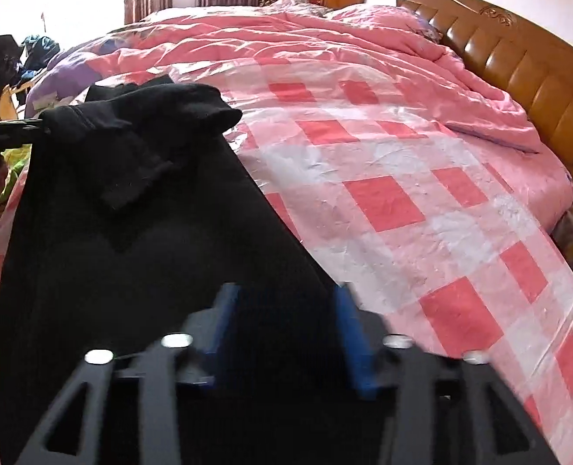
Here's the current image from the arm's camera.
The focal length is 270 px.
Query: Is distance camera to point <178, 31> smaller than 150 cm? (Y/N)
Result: Y
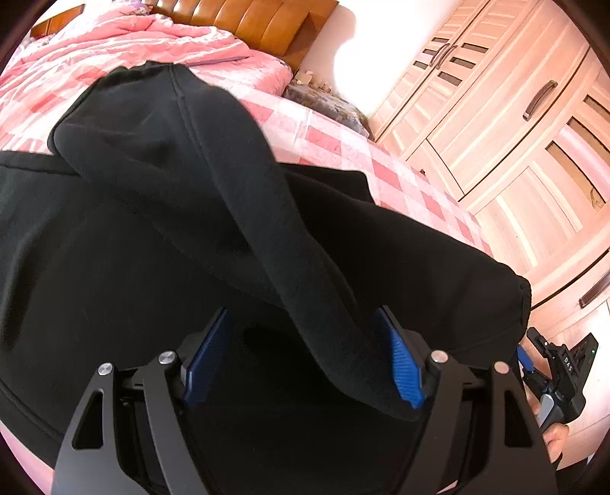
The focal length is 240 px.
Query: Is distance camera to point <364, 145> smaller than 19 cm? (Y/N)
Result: N
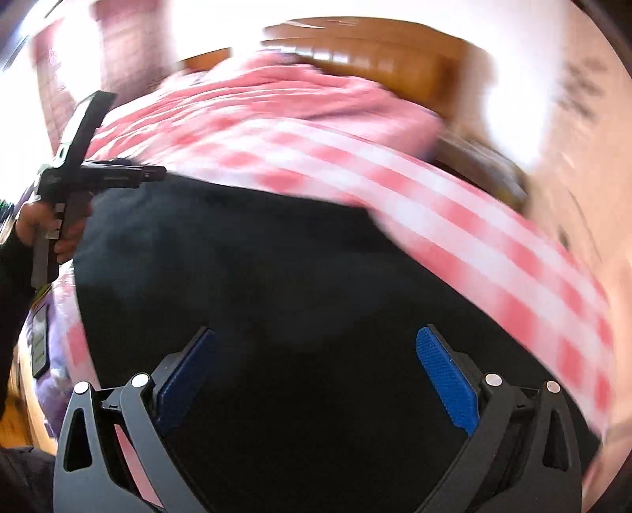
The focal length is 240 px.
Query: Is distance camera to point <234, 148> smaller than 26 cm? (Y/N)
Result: N
